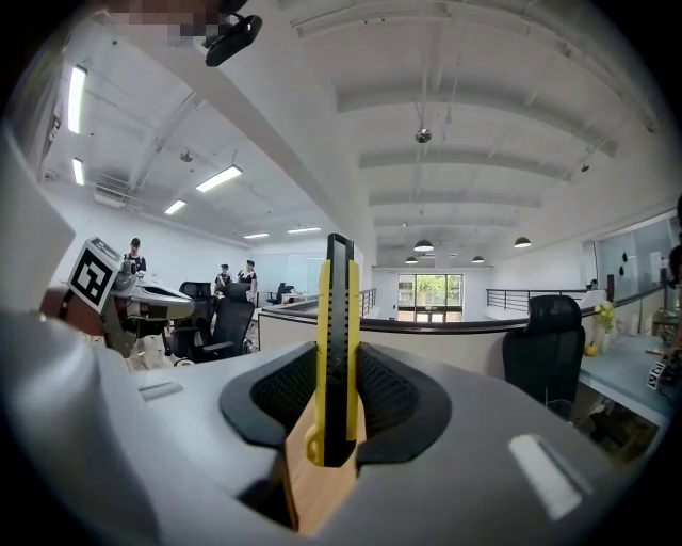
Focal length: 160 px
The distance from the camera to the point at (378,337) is 2.4 feet.
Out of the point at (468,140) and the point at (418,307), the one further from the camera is the point at (418,307).
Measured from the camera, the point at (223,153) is 8.1 feet away.
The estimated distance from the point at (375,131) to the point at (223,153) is 10.0 feet.
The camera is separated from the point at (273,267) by 20.9 feet.
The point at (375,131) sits 7.5 feet from the camera.
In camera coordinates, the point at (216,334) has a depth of 4.3 feet.
